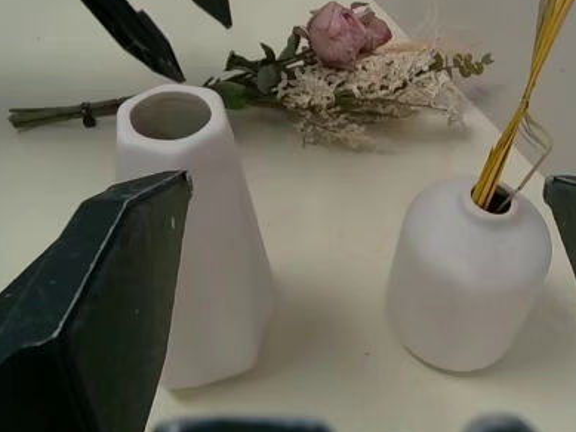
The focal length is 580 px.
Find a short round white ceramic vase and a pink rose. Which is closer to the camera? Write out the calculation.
Short round white ceramic vase: pixel (471, 265), depth ≈ 25.6 cm
Pink rose: pixel (336, 31), depth ≈ 39.4 cm
Compare the depths: 25.6 < 39.4
Closer to the camera: short round white ceramic vase
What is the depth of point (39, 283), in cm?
6.3
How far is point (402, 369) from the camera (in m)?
0.304
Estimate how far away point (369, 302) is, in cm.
33.3
